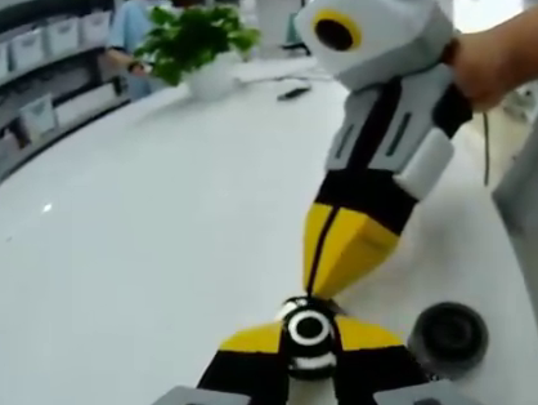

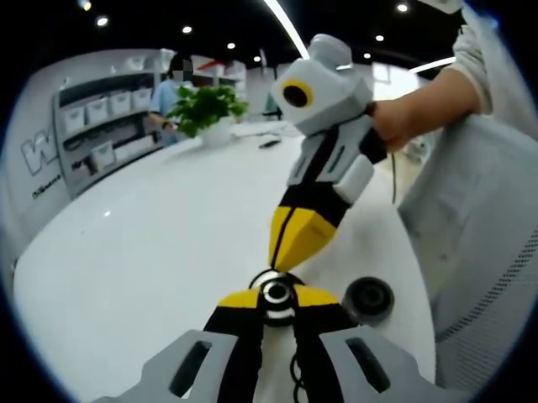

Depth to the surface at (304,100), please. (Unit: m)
0.126 metres

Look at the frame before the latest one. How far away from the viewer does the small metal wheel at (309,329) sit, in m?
0.122 metres

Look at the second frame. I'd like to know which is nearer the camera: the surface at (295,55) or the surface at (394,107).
the surface at (394,107)

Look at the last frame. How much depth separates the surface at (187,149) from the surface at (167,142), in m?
0.547 metres

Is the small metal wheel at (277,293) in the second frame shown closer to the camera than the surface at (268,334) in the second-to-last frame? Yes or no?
no

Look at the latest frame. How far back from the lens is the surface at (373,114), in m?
0.126 metres

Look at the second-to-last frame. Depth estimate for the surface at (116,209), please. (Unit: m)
0.285 metres

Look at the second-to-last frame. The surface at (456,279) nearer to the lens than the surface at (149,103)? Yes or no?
yes

